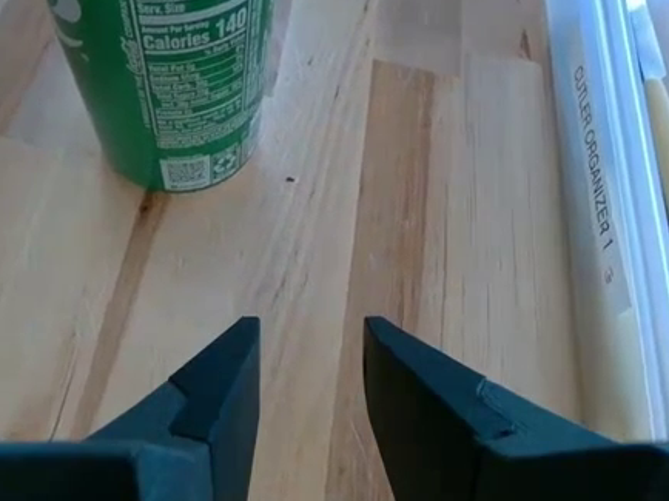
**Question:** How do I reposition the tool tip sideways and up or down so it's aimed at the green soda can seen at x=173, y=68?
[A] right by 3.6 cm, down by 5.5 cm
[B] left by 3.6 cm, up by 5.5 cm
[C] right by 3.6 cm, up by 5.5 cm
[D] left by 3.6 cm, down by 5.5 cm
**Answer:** B

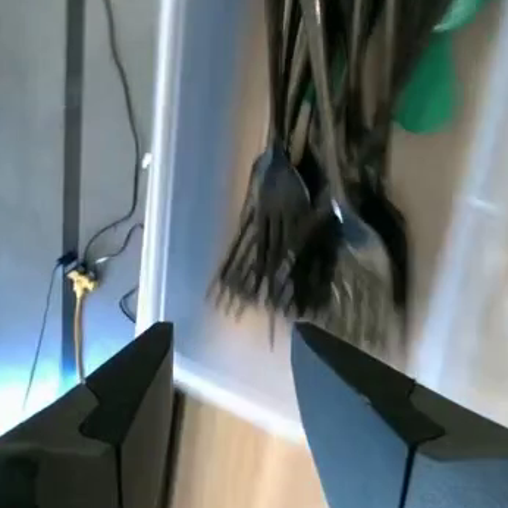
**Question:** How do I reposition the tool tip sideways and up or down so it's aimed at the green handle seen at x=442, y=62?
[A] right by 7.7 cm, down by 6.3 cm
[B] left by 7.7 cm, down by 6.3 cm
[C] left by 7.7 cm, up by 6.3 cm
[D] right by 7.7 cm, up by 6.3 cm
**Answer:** D

